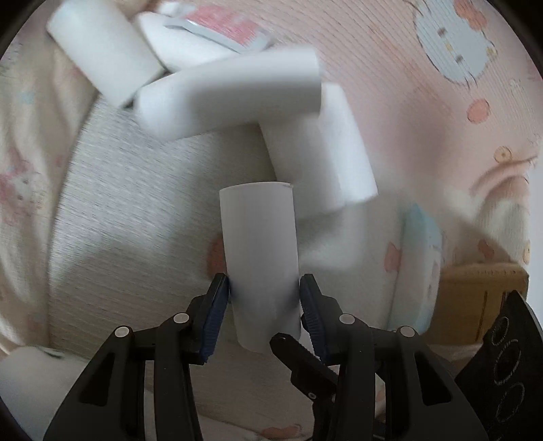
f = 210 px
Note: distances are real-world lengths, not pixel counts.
1. Any idea how far the point at (261, 340) is from the point at (411, 204)?
28 centimeters.
2. Report the depth value at the point at (419, 315).
19 centimeters.
3. Work out how far the point at (401, 201) is from the camera's viewpoint.
25 centimeters.
4. Now find how far the point at (260, 390) is from the point at (419, 315).
21 centimeters.
5. distance camera the point at (261, 340)
11 centimeters.
6. camera to the point at (260, 390) distance pls
16 centimeters.
7. Quick one: the point at (382, 290) nearer the lens than the point at (411, 204)? Yes or no?
Yes.
8. Please verify whether the lens is less than 34 centimeters from the point at (324, 255). Yes or no?
Yes.
